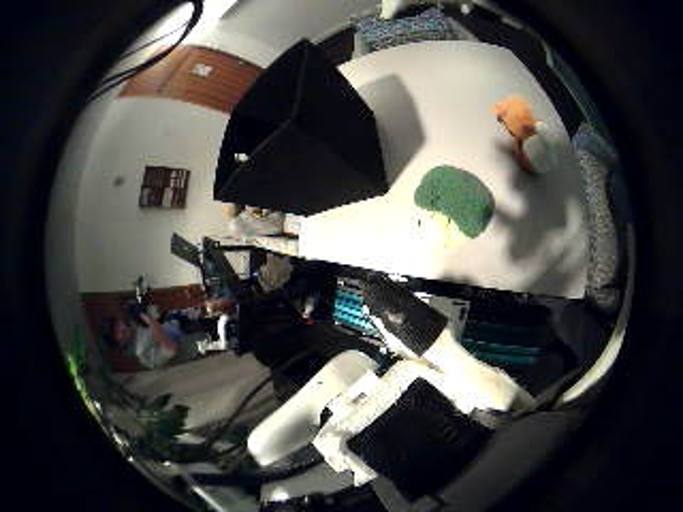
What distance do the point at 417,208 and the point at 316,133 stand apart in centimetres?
25.2

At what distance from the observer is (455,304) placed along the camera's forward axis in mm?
303

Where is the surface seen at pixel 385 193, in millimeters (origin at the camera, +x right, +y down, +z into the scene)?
(107, -136, 347)

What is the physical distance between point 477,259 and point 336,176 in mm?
304

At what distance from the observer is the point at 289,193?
303 millimetres

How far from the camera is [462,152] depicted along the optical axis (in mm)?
247

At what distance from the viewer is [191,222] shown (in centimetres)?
168.1

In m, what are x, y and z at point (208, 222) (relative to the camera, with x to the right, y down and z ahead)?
(-1.848, -0.423, 1.878)

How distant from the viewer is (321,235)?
0.471 metres

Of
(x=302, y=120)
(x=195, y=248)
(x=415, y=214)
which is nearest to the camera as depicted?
(x=302, y=120)

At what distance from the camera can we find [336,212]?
1.443 feet

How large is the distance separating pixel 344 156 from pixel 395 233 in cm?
20.5

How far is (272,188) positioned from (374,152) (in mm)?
223

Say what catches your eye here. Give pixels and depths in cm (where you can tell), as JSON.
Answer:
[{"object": "green broccoli toy", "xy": [457, 199], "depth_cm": 20.0}, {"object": "white counter", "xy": [470, 97]}, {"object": "black container", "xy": [304, 133], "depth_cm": 14.6}]

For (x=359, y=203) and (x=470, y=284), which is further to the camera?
(x=359, y=203)

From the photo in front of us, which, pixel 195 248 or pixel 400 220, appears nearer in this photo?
pixel 400 220

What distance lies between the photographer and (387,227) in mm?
357

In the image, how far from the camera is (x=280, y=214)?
42.76 inches
